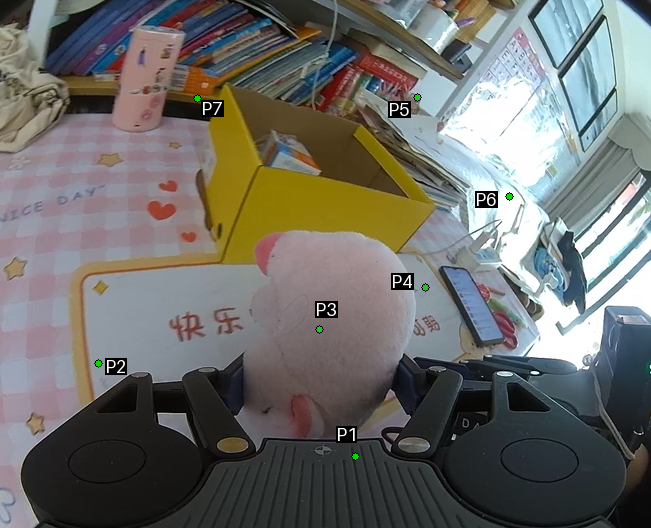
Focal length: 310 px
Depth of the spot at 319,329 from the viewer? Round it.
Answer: ~11 centimeters.
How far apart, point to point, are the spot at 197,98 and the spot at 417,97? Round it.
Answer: ~57 centimeters.
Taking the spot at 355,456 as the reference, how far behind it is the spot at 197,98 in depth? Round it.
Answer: ~41 centimeters.
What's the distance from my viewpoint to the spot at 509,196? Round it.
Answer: ~157 centimeters.
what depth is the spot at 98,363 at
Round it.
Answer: ~17 centimeters.
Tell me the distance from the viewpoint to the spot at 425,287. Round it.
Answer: ~45 centimeters.
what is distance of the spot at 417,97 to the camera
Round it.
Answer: ~74 centimeters.
